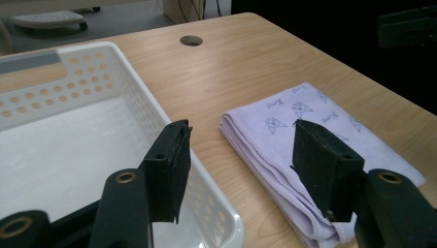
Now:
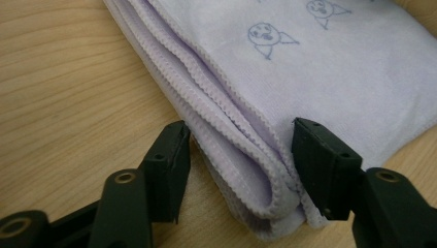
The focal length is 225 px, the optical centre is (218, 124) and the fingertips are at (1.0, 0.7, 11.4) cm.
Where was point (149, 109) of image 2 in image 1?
[254, 191]
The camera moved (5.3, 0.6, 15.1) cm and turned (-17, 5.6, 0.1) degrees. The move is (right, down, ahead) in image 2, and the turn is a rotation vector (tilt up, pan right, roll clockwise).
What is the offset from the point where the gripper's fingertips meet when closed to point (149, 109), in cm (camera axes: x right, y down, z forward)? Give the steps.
Match in image 1: (254, 191)
Lens distortion: small
Without the rotation = (254, 191) rotated by (17, -5.6, -0.1) degrees = (231, 122)
Shift in x = 231 − 149 = 82 px
Pixels from centre = 231 − 218 = 13 px
Depth = (focal length × move right − pixels from centre × move ahead) / shift = (225 × 5.3 − 13 × 15.1) / 82 = (1192.5 − 196.3) / 82 = 996.2 / 82 = 12.1 cm
Right of the camera = (x − centre x) × depth / focal length = (149 − 218) × 12.1 / 225 = -3.7 cm
Down from the camera = (y − centre y) × depth / focal length = (109 − 124) × 12.1 / 225 = -0.8 cm
From the fingertips = (right, down, depth) − fingertips = (-3.7, -0.8, 12.1) − (1.0, 0.7, 11.4) = (-4.7, -1.5, 0.7) cm
Between the fingers? maybe
